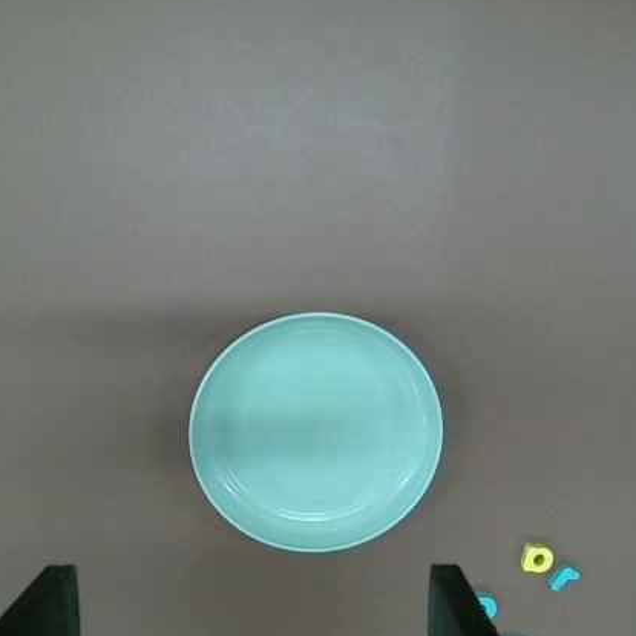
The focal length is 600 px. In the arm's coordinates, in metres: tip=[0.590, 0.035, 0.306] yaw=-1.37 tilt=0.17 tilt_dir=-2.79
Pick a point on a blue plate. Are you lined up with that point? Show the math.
Blue plate: pixel (316, 416)
Where the gripper would land: (268, 336)
Offset right in the picture ≈ 0.036 m
Offset up in the picture ≈ -0.069 m
Picture right, in the arm's axes = (cos(yaw), sin(yaw)) = (cos(-1.37), sin(-1.37)) = (0.199, -0.980)
Picture up, in the arm's axes = (-sin(yaw), cos(yaw)) = (0.980, 0.199)
Move = offset right × picture right + offset up × picture up = 0.036 × (0.199, -0.980) + (-0.069) × (0.980, 0.199) = (-0.060, -0.049) m
Target = tip + move = (0.590, 0.035) + (-0.060, -0.049) = (0.530, -0.014) m
Distance to move = √((-0.060)² + (-0.049)²) = 0.077 m
Lined up (within 0.02 m)? 0.077 ≥ 0.02, so no
